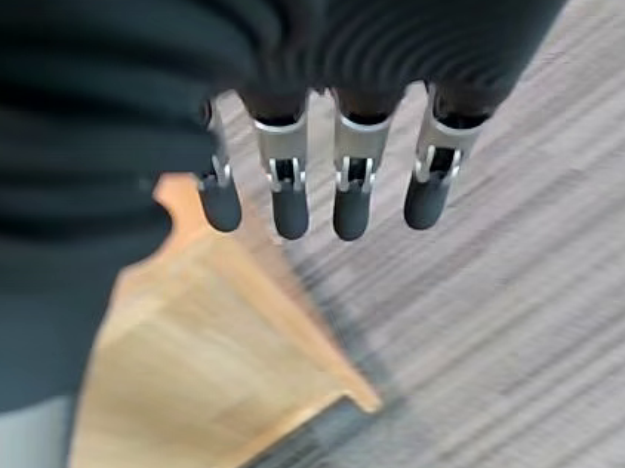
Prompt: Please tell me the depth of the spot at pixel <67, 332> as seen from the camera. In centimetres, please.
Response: 6.3 centimetres

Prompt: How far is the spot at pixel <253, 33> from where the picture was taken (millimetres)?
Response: 68 millimetres

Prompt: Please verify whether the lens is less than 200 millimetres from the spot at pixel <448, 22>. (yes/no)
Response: Yes

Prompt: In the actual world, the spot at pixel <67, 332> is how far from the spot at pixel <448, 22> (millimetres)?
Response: 74 millimetres

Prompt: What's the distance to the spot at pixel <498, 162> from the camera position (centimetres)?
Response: 77.9 centimetres

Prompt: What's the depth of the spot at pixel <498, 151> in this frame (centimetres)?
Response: 79.0 centimetres

